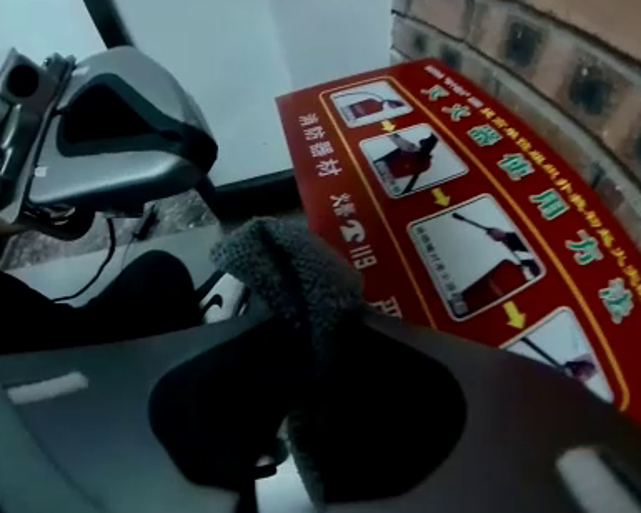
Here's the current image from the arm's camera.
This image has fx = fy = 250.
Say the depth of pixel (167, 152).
~8.3 cm
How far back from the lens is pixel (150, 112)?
~8.2 cm
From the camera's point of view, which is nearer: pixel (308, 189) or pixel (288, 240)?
pixel (288, 240)
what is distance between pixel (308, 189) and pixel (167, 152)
~10.1 cm
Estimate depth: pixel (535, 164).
~14.0 cm
